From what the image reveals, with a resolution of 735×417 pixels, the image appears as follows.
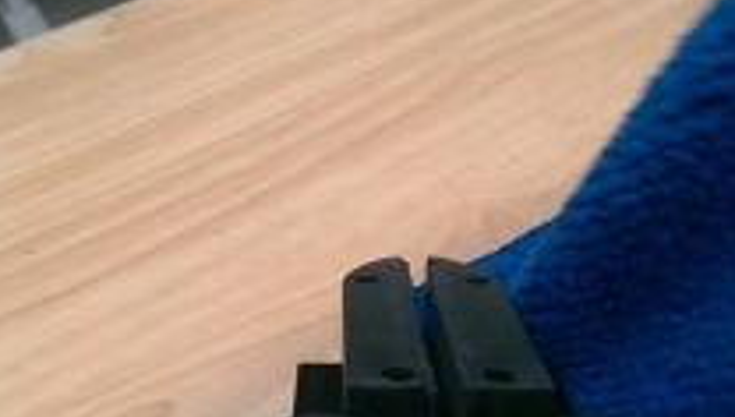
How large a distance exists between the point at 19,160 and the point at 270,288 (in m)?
0.10

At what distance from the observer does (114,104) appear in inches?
10.40

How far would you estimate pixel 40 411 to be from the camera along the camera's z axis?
0.18 m

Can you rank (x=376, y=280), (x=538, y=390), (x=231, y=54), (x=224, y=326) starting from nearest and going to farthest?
(x=538, y=390)
(x=376, y=280)
(x=224, y=326)
(x=231, y=54)

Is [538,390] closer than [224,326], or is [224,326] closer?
[538,390]

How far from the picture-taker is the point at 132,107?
26.3 cm

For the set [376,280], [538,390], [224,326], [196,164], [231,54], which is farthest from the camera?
[231,54]

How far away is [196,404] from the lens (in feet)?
0.60

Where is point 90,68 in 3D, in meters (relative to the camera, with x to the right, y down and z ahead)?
(-0.101, -0.050, 0.279)

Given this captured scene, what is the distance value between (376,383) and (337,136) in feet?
0.58

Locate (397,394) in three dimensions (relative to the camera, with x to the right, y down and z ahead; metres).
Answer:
(0.003, 0.019, 0.079)

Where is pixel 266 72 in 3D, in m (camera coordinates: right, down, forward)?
(-0.036, -0.048, 0.276)

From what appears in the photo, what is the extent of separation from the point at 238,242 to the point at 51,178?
2.69 inches

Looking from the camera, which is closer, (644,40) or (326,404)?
(326,404)

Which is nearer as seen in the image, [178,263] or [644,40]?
[178,263]

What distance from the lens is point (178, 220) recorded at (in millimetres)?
226

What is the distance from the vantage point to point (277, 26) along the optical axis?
295 mm

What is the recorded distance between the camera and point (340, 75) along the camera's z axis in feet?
0.90

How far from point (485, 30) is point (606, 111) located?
0.193 feet

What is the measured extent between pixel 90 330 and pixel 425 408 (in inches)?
5.68

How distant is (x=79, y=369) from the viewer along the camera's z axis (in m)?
0.19

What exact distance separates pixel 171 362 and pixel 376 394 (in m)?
0.13

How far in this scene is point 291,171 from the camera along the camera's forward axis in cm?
24.0
